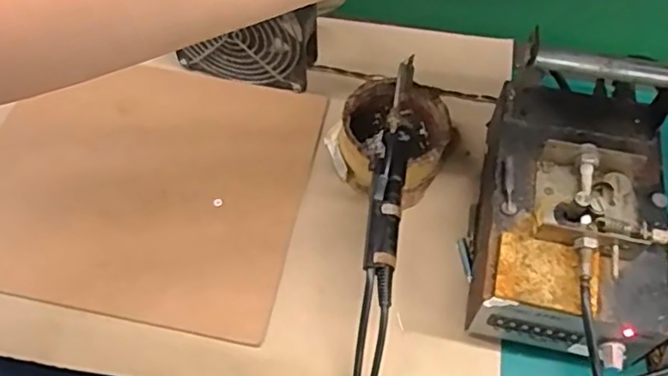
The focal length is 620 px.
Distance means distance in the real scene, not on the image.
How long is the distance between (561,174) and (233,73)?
0.930 feet

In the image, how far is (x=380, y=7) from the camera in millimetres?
642

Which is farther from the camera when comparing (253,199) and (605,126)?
(253,199)

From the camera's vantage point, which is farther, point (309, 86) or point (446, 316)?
point (309, 86)

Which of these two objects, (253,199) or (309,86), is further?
(309,86)

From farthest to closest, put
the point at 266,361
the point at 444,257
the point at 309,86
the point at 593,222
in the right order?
the point at 309,86 > the point at 444,257 > the point at 266,361 > the point at 593,222

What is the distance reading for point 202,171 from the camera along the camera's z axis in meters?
0.500

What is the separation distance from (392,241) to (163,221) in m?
0.183

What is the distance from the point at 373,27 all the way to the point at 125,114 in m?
0.238

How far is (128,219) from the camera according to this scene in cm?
47.7

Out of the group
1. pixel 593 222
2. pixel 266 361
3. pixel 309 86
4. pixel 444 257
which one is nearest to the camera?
pixel 593 222

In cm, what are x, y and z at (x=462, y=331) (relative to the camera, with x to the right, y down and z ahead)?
(8.9, 10.0, 43.1)

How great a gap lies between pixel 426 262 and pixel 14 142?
13.68 inches

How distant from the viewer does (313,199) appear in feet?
1.594

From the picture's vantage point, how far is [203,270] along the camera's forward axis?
0.455 m

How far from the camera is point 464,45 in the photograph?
0.561 metres

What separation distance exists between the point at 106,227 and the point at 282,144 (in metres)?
0.151

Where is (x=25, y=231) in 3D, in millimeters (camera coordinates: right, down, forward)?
(-235, 33, 472)

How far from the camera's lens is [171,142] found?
1.684 feet

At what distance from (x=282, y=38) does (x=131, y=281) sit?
0.752 feet

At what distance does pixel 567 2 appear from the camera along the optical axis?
63.5cm

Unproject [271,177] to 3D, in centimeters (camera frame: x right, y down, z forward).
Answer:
(-5.0, -0.9, 49.6)

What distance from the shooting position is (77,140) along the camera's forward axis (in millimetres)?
508
